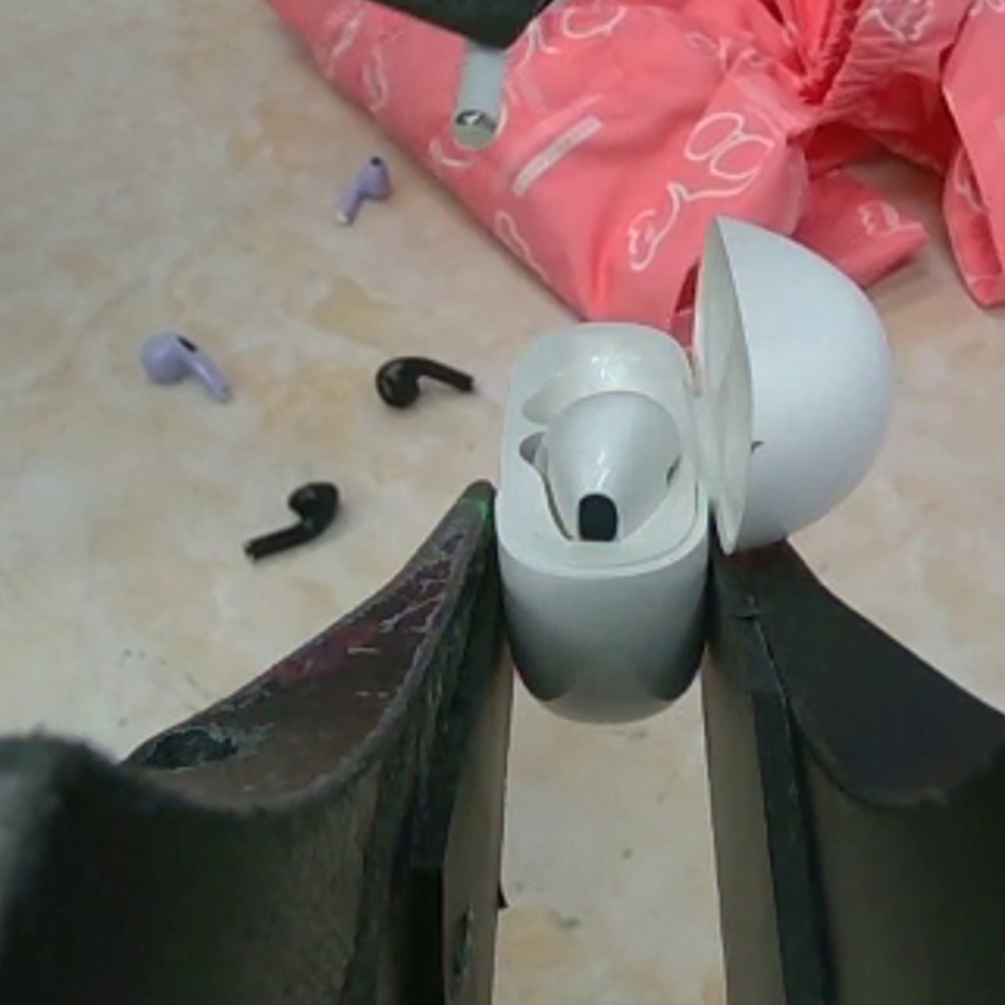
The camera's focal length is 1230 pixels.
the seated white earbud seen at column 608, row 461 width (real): 1.4 cm.
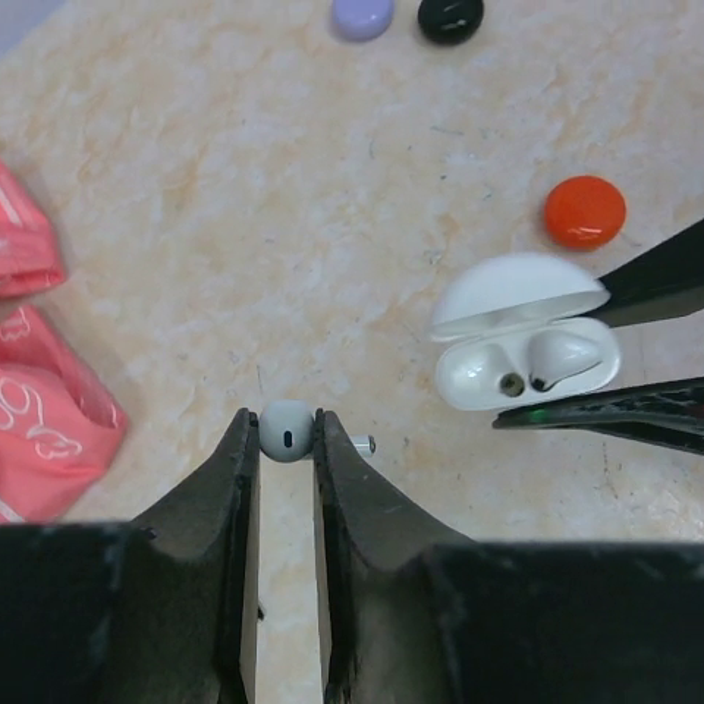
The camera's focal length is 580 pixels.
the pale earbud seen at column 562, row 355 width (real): 1.6 cm.
